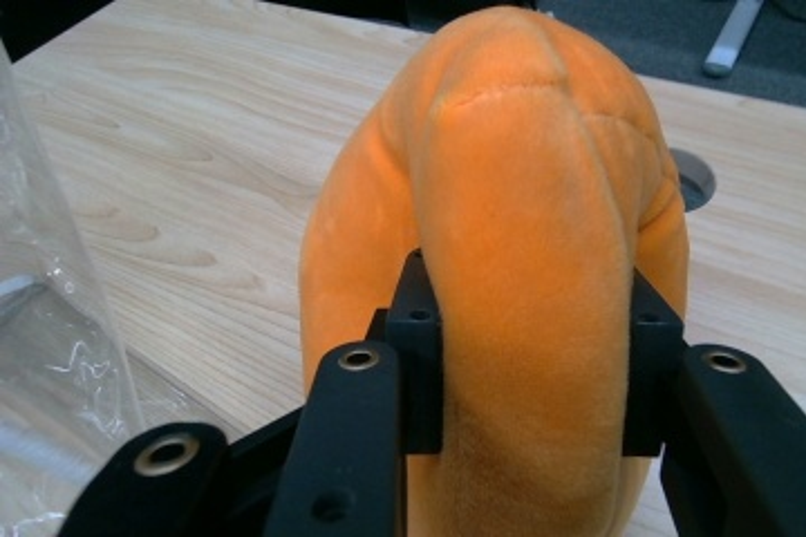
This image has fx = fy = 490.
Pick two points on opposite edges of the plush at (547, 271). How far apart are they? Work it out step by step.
Real size: about 10.4 cm
Edge pixels: (301, 271), (686, 271)
Size in pixels = 686 - 301 = 385 px
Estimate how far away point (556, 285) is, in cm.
6.9
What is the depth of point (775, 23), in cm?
137.8
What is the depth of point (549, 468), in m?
0.070
